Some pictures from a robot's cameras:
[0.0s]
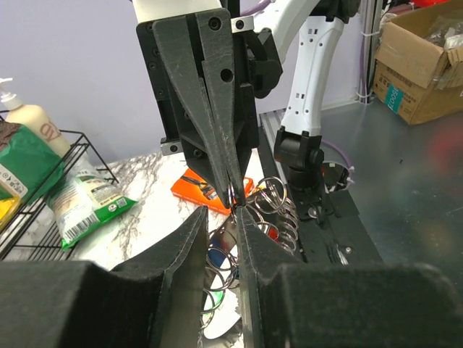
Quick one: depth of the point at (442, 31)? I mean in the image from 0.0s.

674 mm

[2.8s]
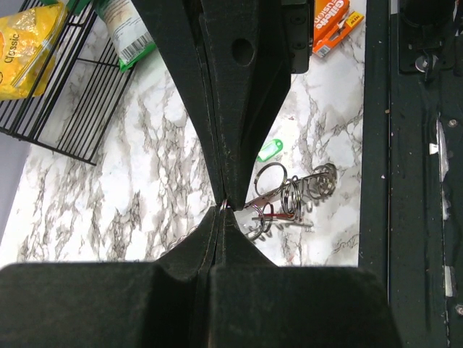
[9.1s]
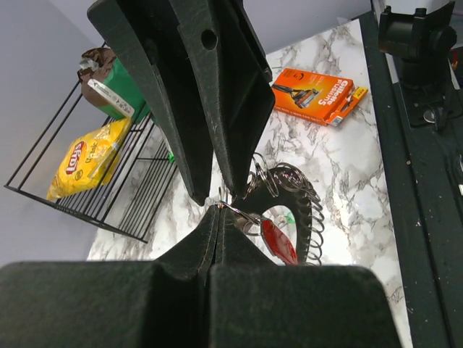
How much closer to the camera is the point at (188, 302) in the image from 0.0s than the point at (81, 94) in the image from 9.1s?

679 mm

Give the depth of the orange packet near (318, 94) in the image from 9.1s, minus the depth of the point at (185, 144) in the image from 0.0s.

363 mm

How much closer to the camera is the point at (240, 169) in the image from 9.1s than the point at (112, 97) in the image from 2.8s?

444 mm

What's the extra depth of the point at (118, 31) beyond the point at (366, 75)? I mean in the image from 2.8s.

84 mm

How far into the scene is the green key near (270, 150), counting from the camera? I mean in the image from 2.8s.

462 mm

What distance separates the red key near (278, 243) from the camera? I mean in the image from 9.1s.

183 mm

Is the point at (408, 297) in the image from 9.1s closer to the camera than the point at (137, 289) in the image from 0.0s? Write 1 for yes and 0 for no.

0

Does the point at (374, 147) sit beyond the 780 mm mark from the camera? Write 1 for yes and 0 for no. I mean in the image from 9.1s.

0

